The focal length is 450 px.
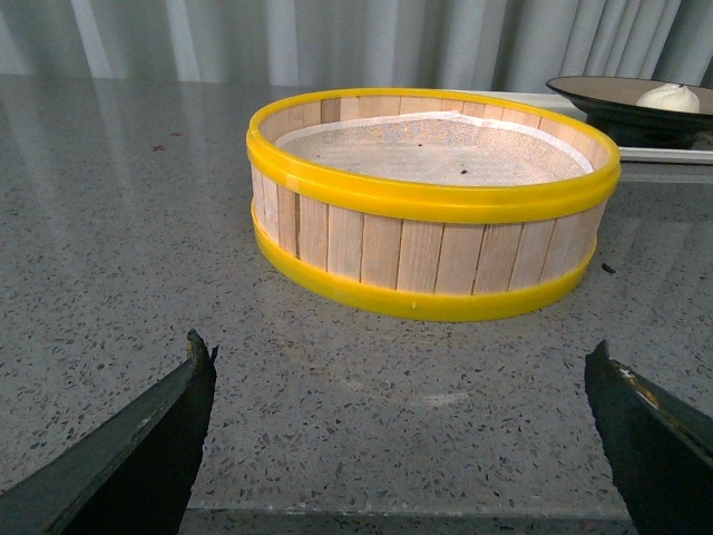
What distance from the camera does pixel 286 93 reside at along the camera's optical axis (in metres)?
0.689

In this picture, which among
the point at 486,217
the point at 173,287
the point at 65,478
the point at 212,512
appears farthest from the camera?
the point at 173,287

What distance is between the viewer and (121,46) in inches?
27.23

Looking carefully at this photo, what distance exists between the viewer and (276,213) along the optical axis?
8.84 inches

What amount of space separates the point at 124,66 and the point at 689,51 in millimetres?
900

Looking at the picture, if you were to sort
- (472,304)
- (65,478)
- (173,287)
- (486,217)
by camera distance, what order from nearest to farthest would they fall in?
(65,478)
(486,217)
(472,304)
(173,287)

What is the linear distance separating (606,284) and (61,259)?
1.005 ft

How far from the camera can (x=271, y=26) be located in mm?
680

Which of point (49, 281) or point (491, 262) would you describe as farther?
point (49, 281)

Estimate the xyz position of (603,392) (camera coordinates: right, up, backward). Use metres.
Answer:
(0.052, -0.025, -0.093)

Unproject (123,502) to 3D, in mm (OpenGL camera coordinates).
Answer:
(-35, -34, -67)

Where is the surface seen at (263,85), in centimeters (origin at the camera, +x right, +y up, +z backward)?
(-15.4, 31.4, -73.6)

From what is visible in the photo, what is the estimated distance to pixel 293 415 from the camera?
16.4cm

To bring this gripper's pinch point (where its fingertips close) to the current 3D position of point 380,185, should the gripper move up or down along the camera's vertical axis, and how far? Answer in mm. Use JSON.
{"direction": "up", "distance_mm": 58}

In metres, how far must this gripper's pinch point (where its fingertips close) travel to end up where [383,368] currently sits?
0.087

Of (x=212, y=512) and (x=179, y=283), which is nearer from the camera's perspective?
(x=212, y=512)

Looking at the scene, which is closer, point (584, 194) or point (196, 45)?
point (584, 194)

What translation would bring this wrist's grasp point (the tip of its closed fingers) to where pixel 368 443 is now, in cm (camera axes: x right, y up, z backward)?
(-0.5, -3.8, -5.3)

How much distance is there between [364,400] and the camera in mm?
171

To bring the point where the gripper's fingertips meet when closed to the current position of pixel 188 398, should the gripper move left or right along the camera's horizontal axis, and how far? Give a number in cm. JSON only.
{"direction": "left", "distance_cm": 4.1}

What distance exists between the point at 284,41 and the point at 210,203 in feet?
1.589

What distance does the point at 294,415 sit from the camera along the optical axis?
0.164 meters

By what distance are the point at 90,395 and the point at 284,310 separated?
0.087 meters

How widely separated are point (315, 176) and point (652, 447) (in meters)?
0.156

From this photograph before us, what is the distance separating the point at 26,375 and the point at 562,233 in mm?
235

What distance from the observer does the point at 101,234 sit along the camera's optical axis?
0.892ft

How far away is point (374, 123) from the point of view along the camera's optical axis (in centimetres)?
36.6
